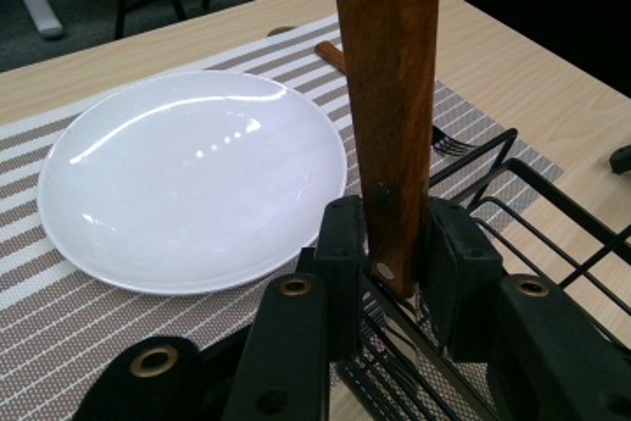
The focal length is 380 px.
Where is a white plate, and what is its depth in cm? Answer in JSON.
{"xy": [191, 179], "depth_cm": 27.2}
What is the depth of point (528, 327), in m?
0.060
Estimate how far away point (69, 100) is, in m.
0.308
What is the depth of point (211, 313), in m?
0.225
